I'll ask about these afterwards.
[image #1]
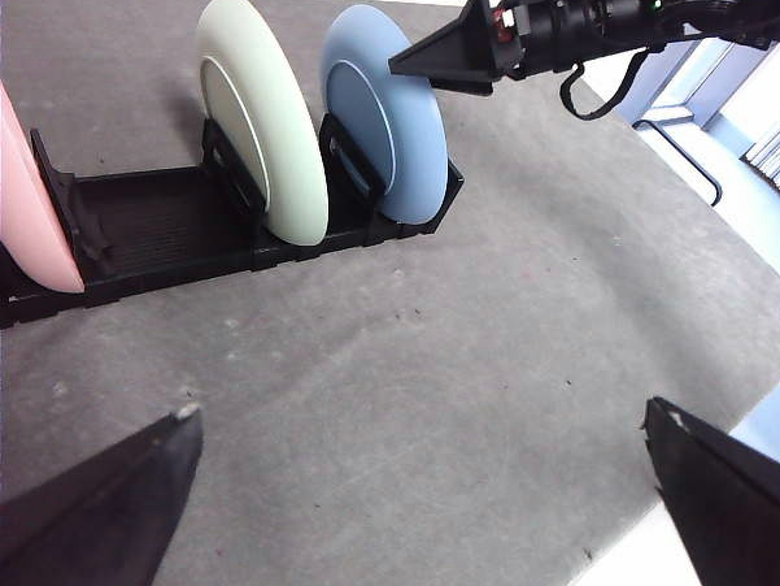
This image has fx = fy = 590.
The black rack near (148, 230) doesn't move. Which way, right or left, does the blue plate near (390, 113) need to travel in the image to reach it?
left
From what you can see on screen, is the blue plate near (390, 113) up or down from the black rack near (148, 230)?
up
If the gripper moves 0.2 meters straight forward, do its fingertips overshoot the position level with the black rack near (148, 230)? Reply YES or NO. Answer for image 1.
NO
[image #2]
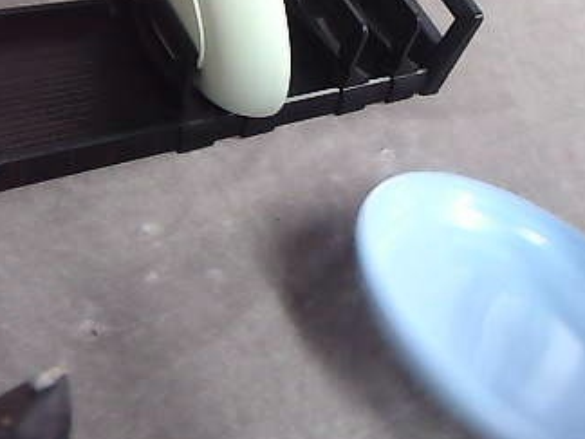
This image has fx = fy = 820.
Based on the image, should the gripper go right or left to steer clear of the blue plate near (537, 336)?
left
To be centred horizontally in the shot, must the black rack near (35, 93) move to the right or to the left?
right
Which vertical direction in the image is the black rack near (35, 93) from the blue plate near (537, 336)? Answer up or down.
up
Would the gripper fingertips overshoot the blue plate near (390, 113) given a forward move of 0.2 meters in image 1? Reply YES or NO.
NO
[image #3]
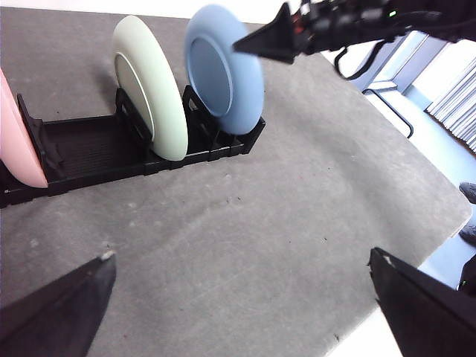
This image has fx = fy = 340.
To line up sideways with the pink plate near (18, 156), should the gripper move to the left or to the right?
left
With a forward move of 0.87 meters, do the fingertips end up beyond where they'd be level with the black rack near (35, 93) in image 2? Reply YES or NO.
YES
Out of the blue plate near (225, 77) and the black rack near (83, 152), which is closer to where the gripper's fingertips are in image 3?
the blue plate
